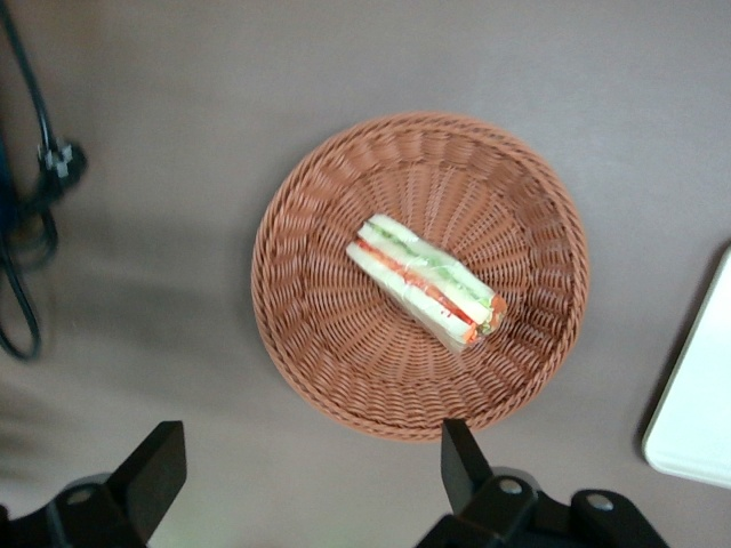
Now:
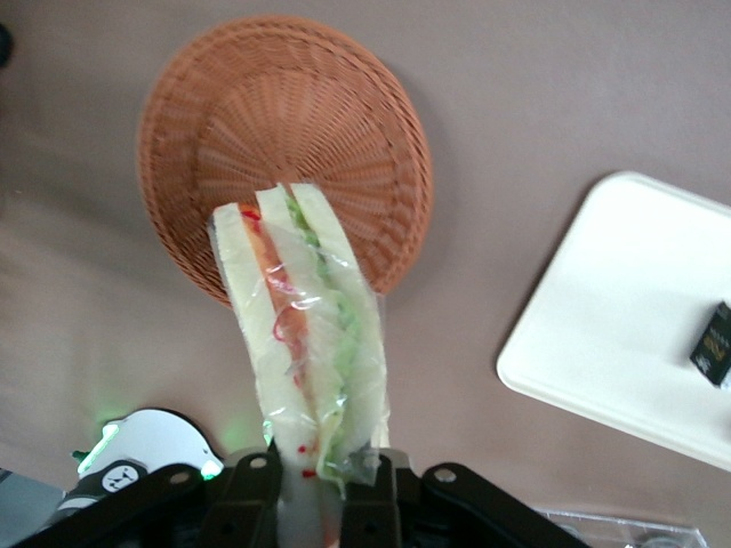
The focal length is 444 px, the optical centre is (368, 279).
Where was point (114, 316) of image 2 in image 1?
[187, 458]
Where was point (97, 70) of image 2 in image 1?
[185, 181]
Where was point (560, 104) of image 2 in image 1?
[686, 173]
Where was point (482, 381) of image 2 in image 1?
[627, 467]
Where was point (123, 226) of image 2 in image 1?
[206, 350]
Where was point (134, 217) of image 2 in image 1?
[219, 338]
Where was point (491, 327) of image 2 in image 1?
[632, 406]
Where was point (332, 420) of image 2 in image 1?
moved
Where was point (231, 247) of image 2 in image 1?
moved
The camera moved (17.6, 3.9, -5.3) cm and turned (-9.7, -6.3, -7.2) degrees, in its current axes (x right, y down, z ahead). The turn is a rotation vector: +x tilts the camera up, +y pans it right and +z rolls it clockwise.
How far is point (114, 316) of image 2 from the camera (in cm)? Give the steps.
Match in image 1: (187, 458)
Lens distortion: small
Without the rotation = (187, 458) rotated by (9.7, 6.3, 7.2) degrees = (234, 352)
Shift in x = 234 - 114 = 120 px
Pixels from centre = 234 - 368 = -134 px
Depth = (focal length * move right - pixels from centre * move ahead) / shift = (444 * 17.6 - (-134) * (-5.3)) / 120 = (7814.4 - 710.2) / 120 = 7104.2 / 120 = 59.2 cm
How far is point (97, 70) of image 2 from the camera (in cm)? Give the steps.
Match in image 1: (185, 181)
Lens distortion: small
Without the rotation = (185, 181) rotated by (9.7, 6.3, 7.2) degrees = (250, 84)
Shift in x = 250 - 97 = 153 px
Pixels from centre = 250 - 368 = -118 px
Depth = (focal length * move right - pixels from centre * move ahead) / shift = (444 * 17.6 - (-118) * (-5.3)) / 153 = (7814.4 - 625.4) / 153 = 7189 / 153 = 47.0 cm
